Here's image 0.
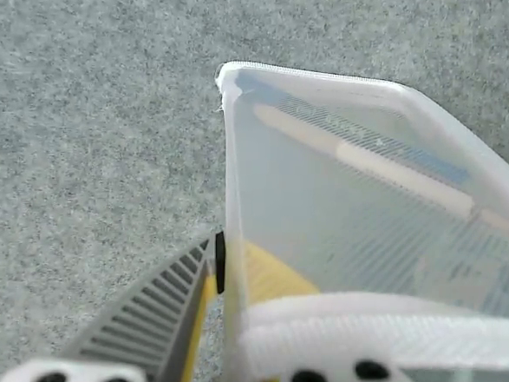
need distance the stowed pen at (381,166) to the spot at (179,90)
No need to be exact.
13 centimetres
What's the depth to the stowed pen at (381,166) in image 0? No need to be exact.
23 centimetres
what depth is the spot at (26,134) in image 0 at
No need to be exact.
24 centimetres
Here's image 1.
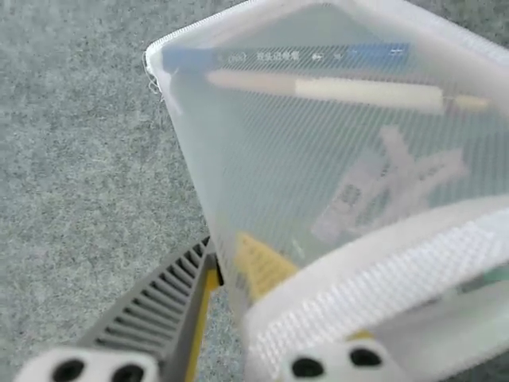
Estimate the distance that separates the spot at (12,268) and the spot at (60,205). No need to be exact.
7 centimetres
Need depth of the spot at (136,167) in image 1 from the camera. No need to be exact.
29 centimetres
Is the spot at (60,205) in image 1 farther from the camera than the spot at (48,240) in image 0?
yes
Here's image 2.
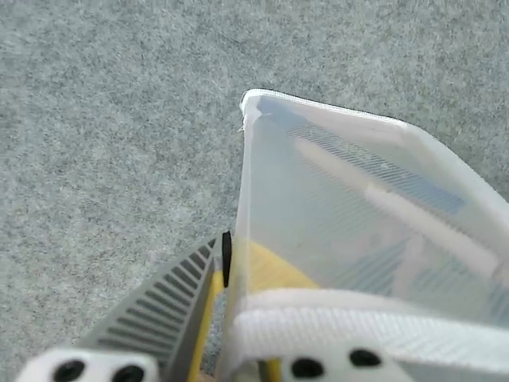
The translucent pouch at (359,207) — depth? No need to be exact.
19 centimetres
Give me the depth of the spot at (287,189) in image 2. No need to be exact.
18 centimetres
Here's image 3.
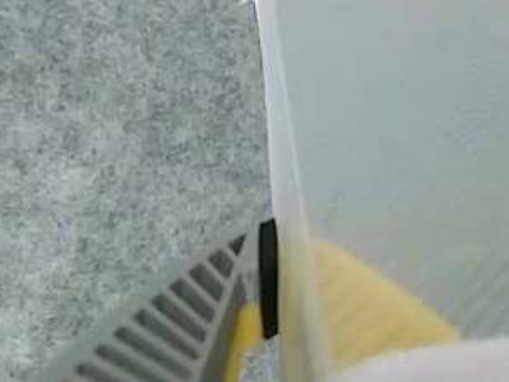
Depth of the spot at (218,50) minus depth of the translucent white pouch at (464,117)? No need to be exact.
7 centimetres
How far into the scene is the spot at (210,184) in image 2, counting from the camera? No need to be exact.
26 centimetres
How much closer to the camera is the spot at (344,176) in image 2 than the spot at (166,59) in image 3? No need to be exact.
7 centimetres
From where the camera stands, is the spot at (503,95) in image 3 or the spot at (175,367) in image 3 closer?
the spot at (175,367) in image 3
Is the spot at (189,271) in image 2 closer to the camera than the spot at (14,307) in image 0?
yes
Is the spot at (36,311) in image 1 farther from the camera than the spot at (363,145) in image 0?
yes
